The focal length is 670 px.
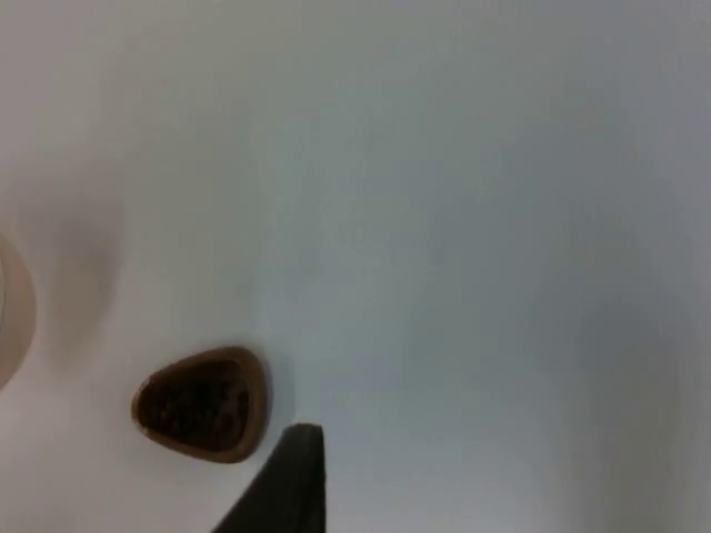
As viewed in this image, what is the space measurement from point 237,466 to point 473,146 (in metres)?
0.273

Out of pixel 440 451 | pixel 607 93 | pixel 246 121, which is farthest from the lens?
pixel 246 121

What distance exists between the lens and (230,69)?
1.761 ft

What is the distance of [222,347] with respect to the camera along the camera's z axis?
0.476 meters

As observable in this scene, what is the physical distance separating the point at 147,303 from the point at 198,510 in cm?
15.1

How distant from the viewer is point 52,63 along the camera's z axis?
0.576 m

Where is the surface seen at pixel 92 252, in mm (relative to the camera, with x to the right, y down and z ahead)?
(-199, -25, 519)

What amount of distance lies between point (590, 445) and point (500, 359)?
7.3 centimetres

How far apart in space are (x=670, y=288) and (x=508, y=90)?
17.5cm

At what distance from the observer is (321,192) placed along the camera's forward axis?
0.491 metres

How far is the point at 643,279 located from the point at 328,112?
0.250 metres

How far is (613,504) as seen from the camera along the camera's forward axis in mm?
397

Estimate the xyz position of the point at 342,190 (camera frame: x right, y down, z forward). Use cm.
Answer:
(-0.8, -6.9, 48.8)

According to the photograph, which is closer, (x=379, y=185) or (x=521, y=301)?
(x=521, y=301)

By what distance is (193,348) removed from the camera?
1.577 feet

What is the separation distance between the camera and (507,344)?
433 mm

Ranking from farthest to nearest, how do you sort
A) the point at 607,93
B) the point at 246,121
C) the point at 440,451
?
the point at 246,121, the point at 607,93, the point at 440,451

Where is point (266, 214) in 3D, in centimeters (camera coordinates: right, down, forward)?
(-6.5, -5.2, 49.6)

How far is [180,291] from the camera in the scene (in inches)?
19.45

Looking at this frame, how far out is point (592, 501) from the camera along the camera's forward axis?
39.9 cm

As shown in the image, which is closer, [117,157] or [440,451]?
[440,451]

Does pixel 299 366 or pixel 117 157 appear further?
pixel 117 157

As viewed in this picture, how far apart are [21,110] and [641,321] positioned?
0.506m
